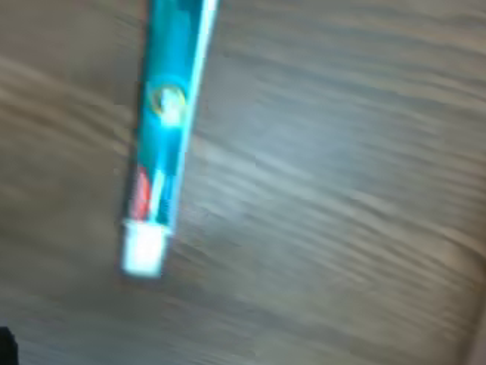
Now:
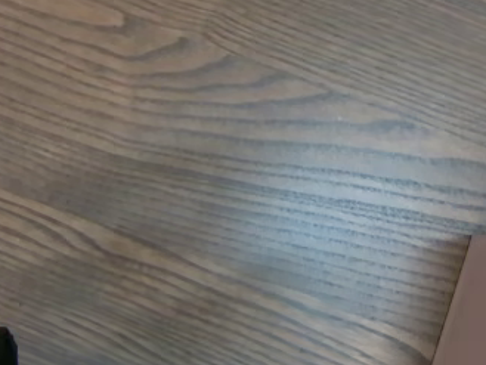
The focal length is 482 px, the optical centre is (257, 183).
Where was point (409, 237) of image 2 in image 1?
[481, 140]
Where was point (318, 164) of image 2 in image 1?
[396, 59]
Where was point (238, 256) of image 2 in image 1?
[312, 157]
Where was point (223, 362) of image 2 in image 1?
[295, 272]
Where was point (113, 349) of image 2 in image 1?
[174, 260]
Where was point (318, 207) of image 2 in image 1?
[395, 106]
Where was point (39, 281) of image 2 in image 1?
[83, 182]
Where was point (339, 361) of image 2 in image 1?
[410, 268]
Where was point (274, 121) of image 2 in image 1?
[352, 7]
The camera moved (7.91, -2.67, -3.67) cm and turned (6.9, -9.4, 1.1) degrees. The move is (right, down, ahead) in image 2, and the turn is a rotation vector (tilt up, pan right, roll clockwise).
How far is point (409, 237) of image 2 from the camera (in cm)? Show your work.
In image 1: (481, 140)
Lens distortion: small
Corrected for the turn = (481, 140) rotated by (-6.9, 9.4, -1.1) degrees = (584, 191)
Disparity in x = 584 - 409 = 175 px
Pixels from centre = 584 - 257 = 327 px
Depth = (focal length * move right - pixels from centre * move ahead) / disparity = (482 * 7.91 - 327 * (-3.67)) / 175 = (3812.62 - (-1200.09)) / 175 = 5012.71 / 175 = 28.6 cm
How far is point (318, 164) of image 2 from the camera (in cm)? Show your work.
In image 1: (396, 59)
Lens distortion: small
Corrected for the turn = (396, 59) rotated by (-6.9, 9.4, -1.1) degrees = (480, 110)
Disparity in x = 480 - 318 = 162 px
Pixels from centre = 480 - 257 = 223 px
Depth = (focal length * move right - pixels from centre * move ahead) / disparity = (482 * 7.91 - 223 * (-3.67)) / 162 = (3812.62 - (-818.41)) / 162 = 4631.03 / 162 = 28.6 cm
